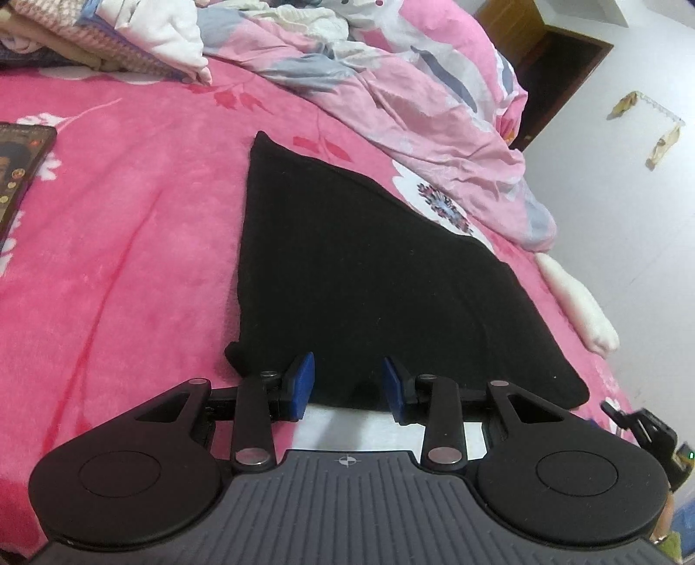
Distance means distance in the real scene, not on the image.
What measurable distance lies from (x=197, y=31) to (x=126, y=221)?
0.372 m

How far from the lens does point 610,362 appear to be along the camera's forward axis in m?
1.199

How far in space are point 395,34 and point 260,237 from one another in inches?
31.42

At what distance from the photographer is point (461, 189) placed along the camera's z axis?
64.6 centimetres

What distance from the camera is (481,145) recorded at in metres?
0.679

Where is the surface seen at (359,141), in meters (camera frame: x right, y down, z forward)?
(0.018, -0.254, 0.525)

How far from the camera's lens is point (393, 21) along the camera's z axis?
0.636 meters

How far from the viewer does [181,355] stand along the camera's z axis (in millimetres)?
129

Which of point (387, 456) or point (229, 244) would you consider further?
point (229, 244)

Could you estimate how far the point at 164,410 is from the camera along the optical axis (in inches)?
3.15

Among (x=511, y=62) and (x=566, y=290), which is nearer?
(x=566, y=290)

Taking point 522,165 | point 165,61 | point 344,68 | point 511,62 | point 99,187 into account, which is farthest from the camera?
point 511,62

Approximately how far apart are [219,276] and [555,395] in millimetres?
362

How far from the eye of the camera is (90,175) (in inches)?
5.87

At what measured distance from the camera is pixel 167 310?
138 millimetres

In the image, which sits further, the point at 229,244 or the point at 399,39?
the point at 399,39

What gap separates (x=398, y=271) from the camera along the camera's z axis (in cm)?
27.6

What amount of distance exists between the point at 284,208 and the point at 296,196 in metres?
0.028

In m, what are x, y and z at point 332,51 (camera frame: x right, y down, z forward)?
(-0.037, -0.520, 0.582)

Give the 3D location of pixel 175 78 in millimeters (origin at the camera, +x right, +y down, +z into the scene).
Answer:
(-226, -273, 318)

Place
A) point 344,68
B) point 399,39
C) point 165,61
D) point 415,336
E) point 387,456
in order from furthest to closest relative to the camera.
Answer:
point 399,39, point 344,68, point 165,61, point 415,336, point 387,456

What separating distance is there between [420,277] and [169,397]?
0.242 metres

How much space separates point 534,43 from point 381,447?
323.6 centimetres
